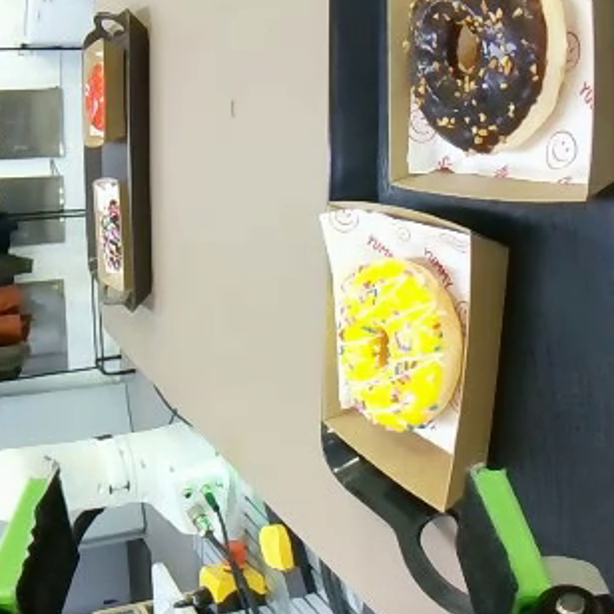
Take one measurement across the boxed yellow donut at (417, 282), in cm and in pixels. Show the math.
True size ≈ 15.2 cm
Edges: (413, 212), (413, 493)
Size in the image = 493 - 212 = 281 px
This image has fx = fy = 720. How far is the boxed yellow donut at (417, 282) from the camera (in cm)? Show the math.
Depth = focal length * true size / size in the image = 720 * 15.2 / 281 = 38.9 cm
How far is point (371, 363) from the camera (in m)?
0.396
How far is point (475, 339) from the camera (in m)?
0.336
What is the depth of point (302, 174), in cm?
53.5
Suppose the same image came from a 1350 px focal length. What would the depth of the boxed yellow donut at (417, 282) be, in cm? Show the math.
Depth = focal length * true size / size in the image = 1350 * 15.2 / 281 = 73.0 cm
